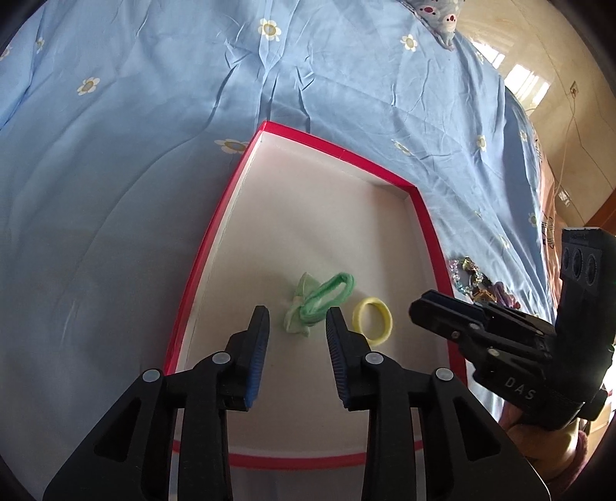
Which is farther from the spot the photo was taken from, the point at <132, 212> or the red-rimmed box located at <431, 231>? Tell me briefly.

the red-rimmed box located at <431, 231>

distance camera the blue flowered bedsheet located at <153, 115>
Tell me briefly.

Around 230 mm.

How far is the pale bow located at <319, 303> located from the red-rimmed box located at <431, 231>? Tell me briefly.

Best guess: 172 mm.

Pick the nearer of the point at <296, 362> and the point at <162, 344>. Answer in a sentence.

The point at <162, 344> is closest.

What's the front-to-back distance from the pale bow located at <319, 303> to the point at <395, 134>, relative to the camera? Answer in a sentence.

It's 248 mm farther away.

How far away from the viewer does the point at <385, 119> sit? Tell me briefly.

394 mm, roughly.

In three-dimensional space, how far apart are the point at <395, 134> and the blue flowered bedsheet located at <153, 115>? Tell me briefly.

Approximately 419 mm.

